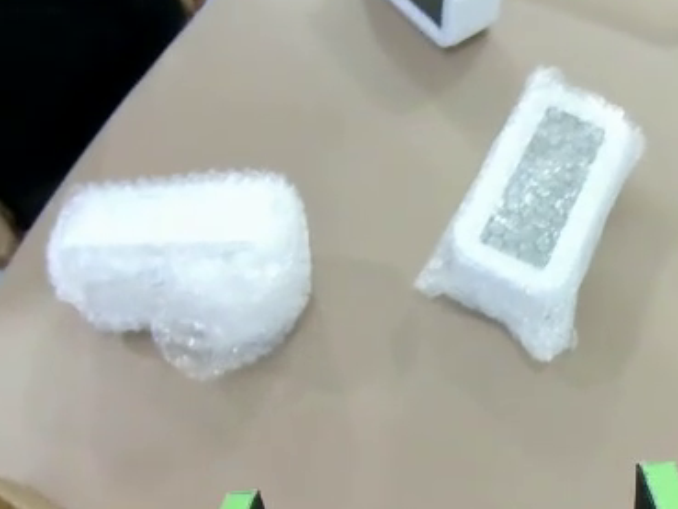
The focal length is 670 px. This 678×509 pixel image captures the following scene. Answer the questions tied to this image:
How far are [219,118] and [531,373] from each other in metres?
0.291

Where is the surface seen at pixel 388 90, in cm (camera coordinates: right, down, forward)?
(3.5, -12.2, 48.6)

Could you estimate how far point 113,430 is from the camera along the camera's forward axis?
0.393 meters

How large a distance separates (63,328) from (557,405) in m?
0.325

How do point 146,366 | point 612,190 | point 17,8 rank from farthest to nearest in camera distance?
point 17,8
point 146,366
point 612,190

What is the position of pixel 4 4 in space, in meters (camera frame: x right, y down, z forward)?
(-0.288, -0.212, 0.493)

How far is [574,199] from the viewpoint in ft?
1.200

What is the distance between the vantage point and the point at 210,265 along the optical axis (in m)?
0.343

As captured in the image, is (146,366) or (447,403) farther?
(146,366)

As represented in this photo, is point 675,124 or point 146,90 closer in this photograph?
point 675,124

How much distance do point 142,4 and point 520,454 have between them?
1.829 ft

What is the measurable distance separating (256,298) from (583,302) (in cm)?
20.1

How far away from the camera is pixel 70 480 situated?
38.1cm

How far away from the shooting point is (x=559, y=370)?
0.377 metres

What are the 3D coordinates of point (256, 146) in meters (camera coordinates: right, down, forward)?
(-0.060, -0.078, 0.476)

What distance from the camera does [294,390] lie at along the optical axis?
392 millimetres

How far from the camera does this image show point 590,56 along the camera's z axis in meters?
0.485

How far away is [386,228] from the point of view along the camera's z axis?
0.433 m

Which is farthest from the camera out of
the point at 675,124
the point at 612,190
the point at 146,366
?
the point at 675,124

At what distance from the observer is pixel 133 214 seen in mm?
363

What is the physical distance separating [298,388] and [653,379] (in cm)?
21.5

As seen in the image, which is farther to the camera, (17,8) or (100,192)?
(17,8)

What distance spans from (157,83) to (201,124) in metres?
0.065
